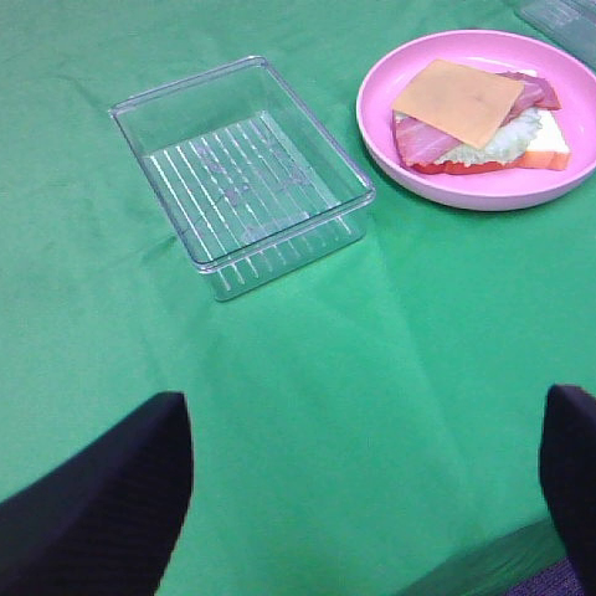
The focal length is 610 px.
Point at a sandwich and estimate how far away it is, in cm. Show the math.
Position in the image: (463, 118)
Endpoints: (392, 119), (552, 112)
Size in the image = sqrt((552 - 392)**2 + (119 - 112)**2) = 160 px
Actual size ~ 13.3 cm
Distance from the camera = focal length * actual size / size in the image = 610 * 13.3 / 160 = 50.7 cm
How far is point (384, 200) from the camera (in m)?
0.482
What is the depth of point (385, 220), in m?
0.470
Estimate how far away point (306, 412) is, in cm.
37.6
